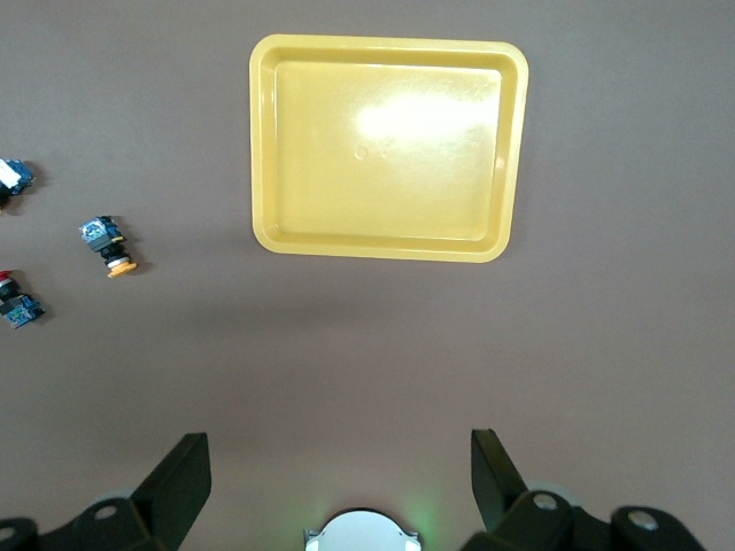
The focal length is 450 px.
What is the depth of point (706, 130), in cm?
54.4
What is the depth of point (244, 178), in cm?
58.7
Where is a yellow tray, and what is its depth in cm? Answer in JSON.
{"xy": [379, 246], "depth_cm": 58.1}
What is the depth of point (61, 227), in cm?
61.7
